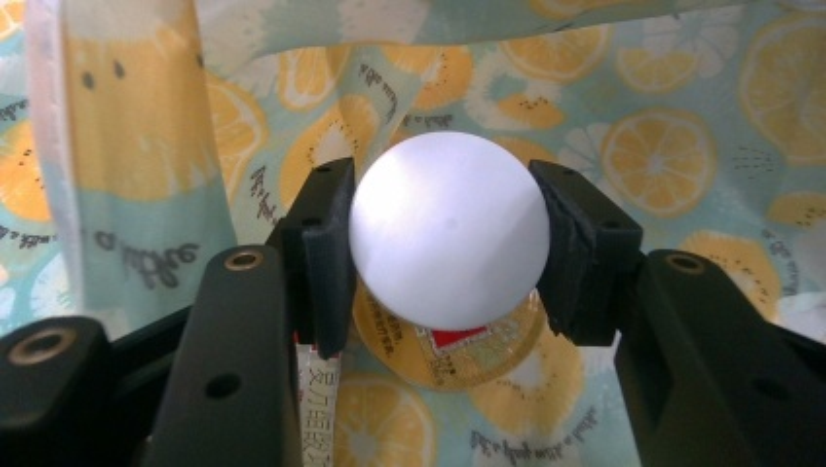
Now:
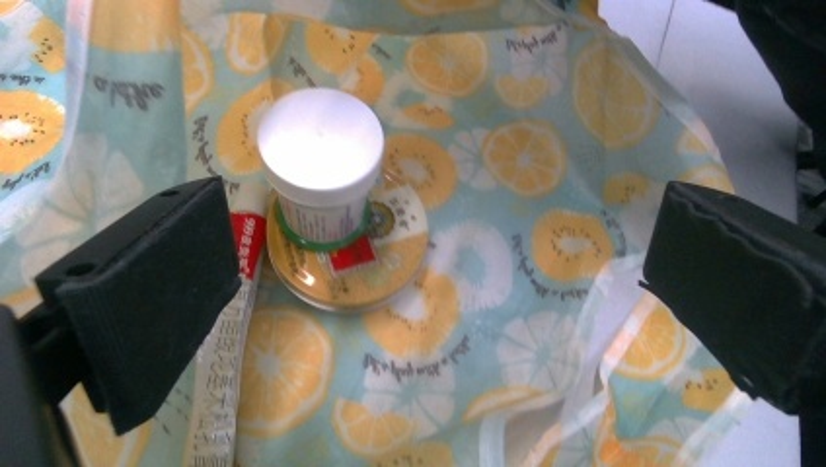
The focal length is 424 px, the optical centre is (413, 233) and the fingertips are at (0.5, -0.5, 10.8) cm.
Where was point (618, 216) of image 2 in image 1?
[789, 241]
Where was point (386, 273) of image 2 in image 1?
[501, 346]
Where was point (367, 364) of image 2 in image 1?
[475, 444]
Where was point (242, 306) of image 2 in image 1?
[329, 393]
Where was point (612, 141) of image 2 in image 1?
[803, 154]
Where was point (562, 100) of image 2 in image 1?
[719, 85]
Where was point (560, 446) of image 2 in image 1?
out of view
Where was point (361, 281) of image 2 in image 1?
[471, 359]
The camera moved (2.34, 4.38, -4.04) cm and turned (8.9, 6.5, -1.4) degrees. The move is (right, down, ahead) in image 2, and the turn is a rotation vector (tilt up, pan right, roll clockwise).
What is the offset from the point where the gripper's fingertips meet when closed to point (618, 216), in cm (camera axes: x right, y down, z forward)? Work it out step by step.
Same point in image 1: (789, 241)
Lens distortion: small
Corrected for the turn = (789, 241) rotated by (-8.9, -6.5, 1.4) degrees = (715, 312)
Shift in x = 715 - 618 = 97 px
Pixels from centre = 715 - 413 = 302 px
Depth = (focal length * move right - pixels from centre * move ahead) / shift = (424 * 2.34 - 302 * (-4.04)) / 97 = (992.16 - (-1220.08)) / 97 = 2212.24 / 97 = 22.8 cm
Right of the camera = (x - centre x) * depth / focal length = (618 - 413) * 22.8 / 424 = 11.0 cm
Down from the camera = (y - centre y) * depth / focal length = (216 - 233) * 22.8 / 424 = -0.9 cm
From the fingertips = (right, down, depth) - fingertips = (11.0, -0.9, 22.8) - (0.5, -0.5, 10.8) = (10.5, -0.4, 12.0) cm
Between the fingers? no
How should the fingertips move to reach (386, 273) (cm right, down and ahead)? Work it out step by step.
Same point in image 1: (501, 346)
Lens distortion: small
Corrected for the turn = (501, 346) rotated by (-8.9, -6.5, 1.4) degrees = (451, 419)
Shift in y = 419 - 273 = 146 px
Pixels from centre = 419 - 233 = 186 px
Depth = (focal length * move down - pixels from centre * move ahead) / shift = (424 * 4.38 - 186 * (-4.04)) / 146 = (1857.12 - (-751.44)) / 146 = 2608.56 / 146 = 17.9 cm
Right of the camera = (x - centre x) * depth / focal length = (386 - 413) * 17.9 / 424 = -1.1 cm
Down from the camera = (y - centre y) * depth / focal length = (273 - 233) * 17.9 / 424 = 1.7 cm
From the fingertips = (right, down, depth) - fingertips = (-1.1, 1.7, 17.9) - (0.5, -0.5, 10.8) = (-1.6, 2.2, 7.1) cm
Between the fingers? no
